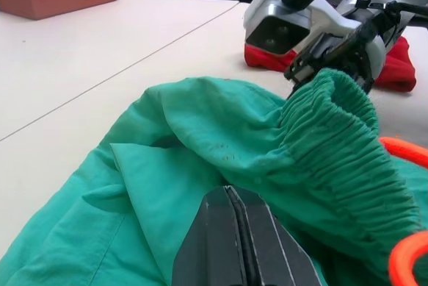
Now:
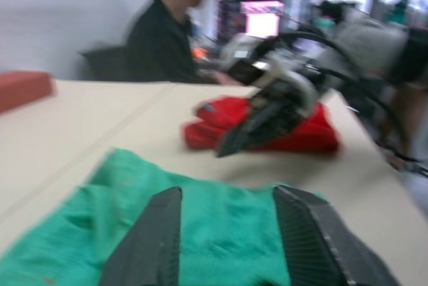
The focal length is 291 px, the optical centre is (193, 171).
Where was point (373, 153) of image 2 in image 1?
out of view
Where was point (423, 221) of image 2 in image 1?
out of view
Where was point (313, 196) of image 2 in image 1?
on the gripper
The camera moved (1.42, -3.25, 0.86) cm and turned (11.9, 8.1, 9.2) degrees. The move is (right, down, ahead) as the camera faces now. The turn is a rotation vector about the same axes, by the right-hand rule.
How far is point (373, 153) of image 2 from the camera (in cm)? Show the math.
Match in image 1: out of view, so can't triangulate
Estimated depth ≈ 40.6 cm
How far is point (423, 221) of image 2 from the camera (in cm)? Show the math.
Match in image 1: out of view, so can't triangulate
Estimated depth ≈ 27.4 cm
